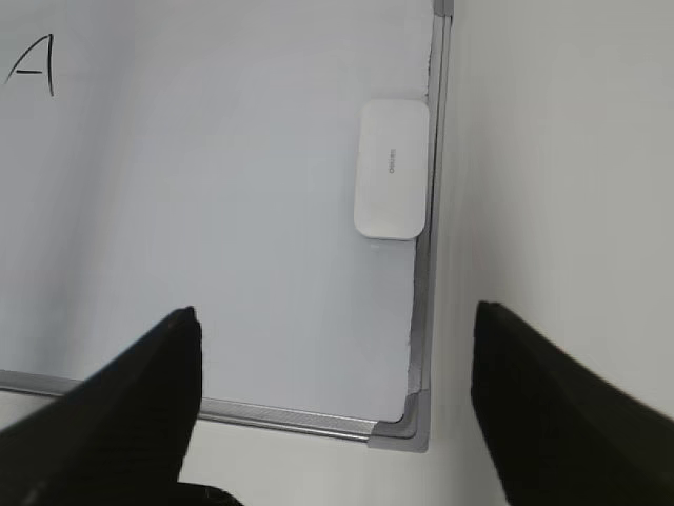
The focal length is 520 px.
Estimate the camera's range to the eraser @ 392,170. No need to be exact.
about 45 cm
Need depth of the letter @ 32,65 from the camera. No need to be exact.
about 56 cm
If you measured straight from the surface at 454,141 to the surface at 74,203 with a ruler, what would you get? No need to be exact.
about 37 cm
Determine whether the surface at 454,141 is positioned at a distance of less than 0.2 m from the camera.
nope
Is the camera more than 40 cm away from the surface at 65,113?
yep
